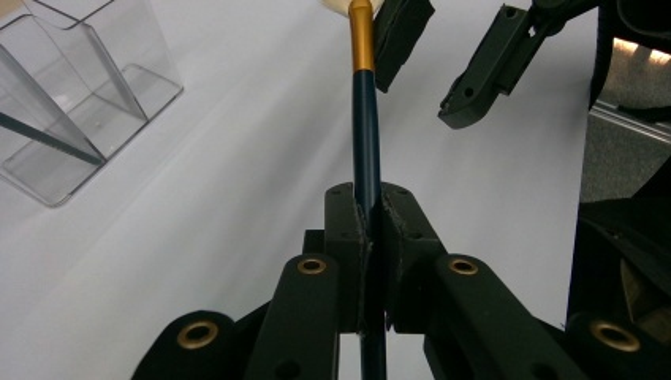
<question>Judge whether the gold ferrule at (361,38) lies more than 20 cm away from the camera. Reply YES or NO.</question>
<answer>NO</answer>
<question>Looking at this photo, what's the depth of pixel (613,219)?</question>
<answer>37.4 cm</answer>
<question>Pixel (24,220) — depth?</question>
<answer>21.4 cm</answer>
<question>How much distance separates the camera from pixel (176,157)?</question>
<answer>24.4 cm</answer>
